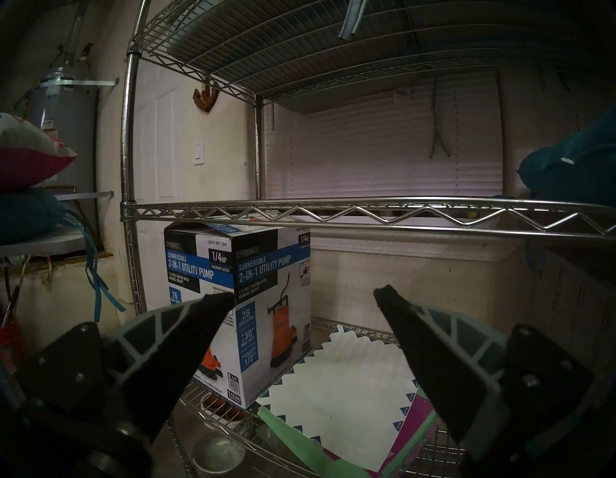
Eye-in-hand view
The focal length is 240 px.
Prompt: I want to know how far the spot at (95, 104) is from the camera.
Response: It's roughly 5.2 feet from the lens.

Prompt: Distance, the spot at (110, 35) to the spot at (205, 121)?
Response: Around 6.3 feet, point to point.

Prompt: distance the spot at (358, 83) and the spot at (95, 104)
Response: Roughly 7.3 feet.

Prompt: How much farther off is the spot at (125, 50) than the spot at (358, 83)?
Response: Just about 2.4 feet.

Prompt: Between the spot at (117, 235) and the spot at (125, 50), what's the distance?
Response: They're about 4.7 feet apart.

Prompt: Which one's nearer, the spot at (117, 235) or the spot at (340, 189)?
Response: That's the spot at (340, 189).

